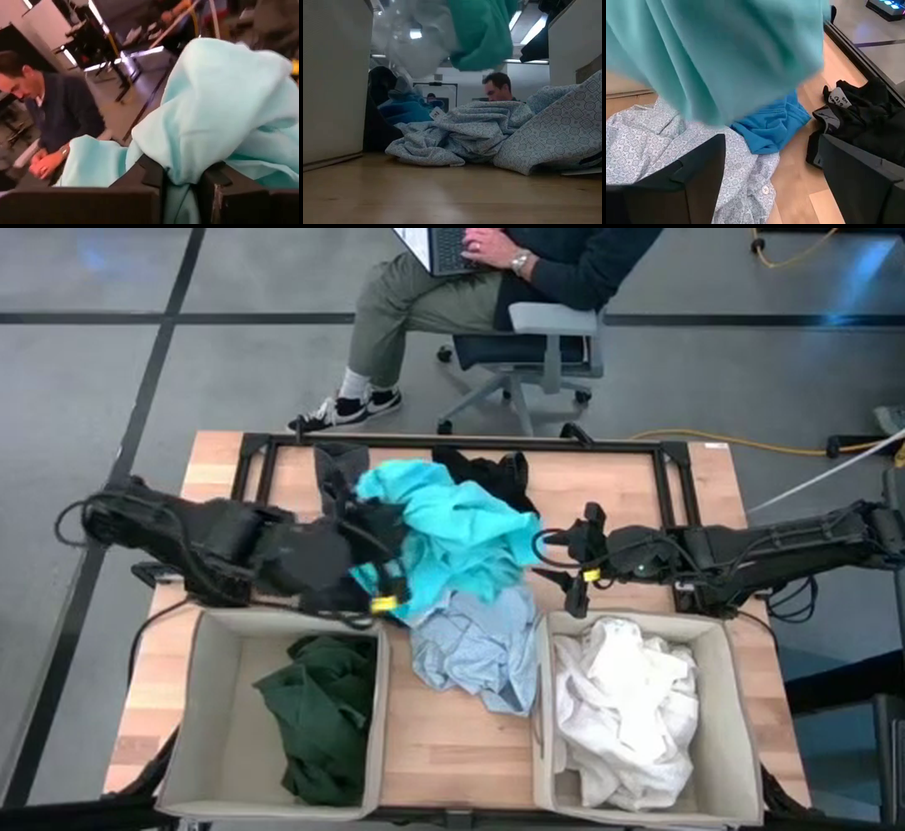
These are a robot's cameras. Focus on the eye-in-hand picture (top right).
Let me know how far beyond the crumpled deeper blue cloth seen at column 769, row 127 pixel column 846, row 65 sits along the viewing direction. Reply in plain English.
About 7.4 inches further away.
Compared with pixel column 631, row 150, is pixel column 612, row 96 farther from the camera?
Yes
Give me the depth of pixel column 839, row 73. Reply in plain English.
Roughly 18.3 inches.
Find the depth of pixel column 872, row 96. Reply in plain English.
About 15.0 inches from the camera.
30 inches — is pixel column 769, row 153 closer than that to the camera?
Yes
please estimate depth for pixel column 877, row 37
Reply in plain English.
Maybe 89.9 inches.
